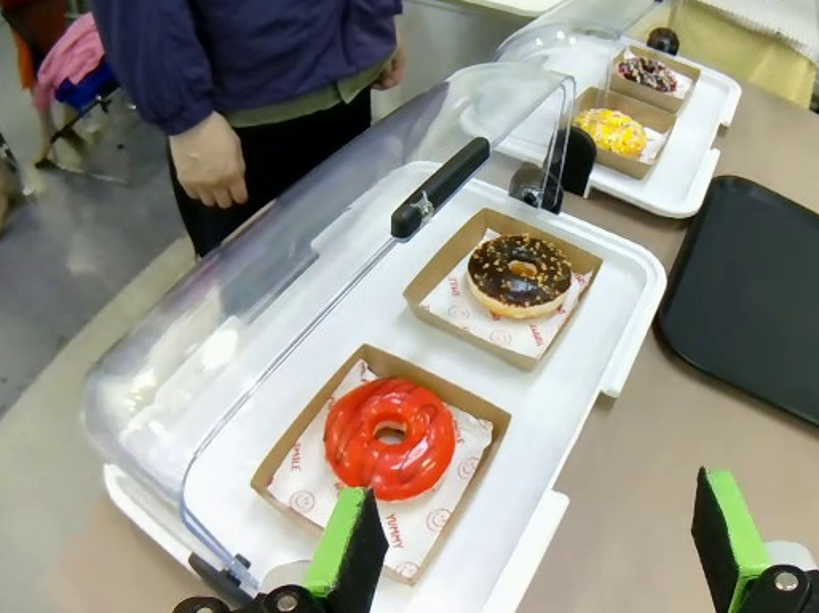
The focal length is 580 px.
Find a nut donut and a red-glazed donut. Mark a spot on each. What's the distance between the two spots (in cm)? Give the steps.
Nut donut: pixel (519, 273), depth ~ 51.6 cm
Red-glazed donut: pixel (403, 470), depth ~ 37.2 cm
Difference across the image ~ 16.3 cm
Depth difference = 51.6 - 37.2 = 14.4 cm
Straight-line distance = sqrt(difference across the image**2 + depth difference**2) = sqrt(16.3**2 + 14.4**2) = 21.7 cm
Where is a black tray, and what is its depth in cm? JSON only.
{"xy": [775, 302], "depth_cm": 56.8}
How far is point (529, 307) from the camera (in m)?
0.492
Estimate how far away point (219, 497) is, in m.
0.373
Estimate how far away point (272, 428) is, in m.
0.417
